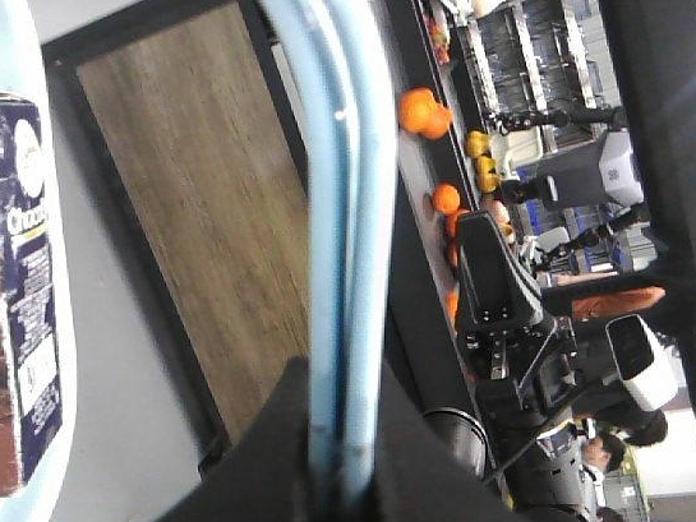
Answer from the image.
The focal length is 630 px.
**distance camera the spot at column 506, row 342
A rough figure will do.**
0.40 m

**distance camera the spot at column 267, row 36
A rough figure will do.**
1.16 m

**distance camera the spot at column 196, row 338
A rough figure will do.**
1.48 m

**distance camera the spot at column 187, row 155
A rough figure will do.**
1.31 m

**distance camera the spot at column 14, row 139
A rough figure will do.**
0.20 m

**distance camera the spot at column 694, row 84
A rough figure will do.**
1.35 m

